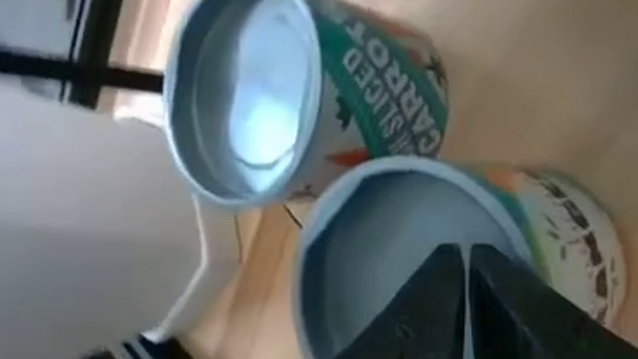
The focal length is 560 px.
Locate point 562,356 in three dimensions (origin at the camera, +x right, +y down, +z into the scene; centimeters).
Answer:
(2.7, 2.0, 6.0)

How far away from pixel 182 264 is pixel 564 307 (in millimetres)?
249

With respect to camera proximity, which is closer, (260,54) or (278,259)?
(260,54)

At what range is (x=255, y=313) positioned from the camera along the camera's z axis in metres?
0.32

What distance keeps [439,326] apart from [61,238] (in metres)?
0.21

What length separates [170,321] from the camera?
0.32 metres

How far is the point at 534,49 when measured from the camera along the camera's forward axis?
0.679ft

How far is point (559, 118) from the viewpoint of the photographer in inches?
7.91

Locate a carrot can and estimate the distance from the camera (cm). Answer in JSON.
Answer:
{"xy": [262, 87], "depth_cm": 16.7}

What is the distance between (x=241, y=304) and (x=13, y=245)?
0.13m

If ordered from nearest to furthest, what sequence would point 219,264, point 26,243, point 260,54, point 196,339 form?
point 260,54 < point 26,243 < point 219,264 < point 196,339

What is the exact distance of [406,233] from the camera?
0.13 m

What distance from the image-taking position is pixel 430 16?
239 millimetres

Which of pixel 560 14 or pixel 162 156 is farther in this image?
pixel 162 156

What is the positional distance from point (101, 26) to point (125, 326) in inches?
8.65

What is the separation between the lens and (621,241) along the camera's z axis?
186 mm

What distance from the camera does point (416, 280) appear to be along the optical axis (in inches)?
3.39

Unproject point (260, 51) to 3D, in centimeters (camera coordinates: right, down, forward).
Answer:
(-1.6, -3.7, 16.6)
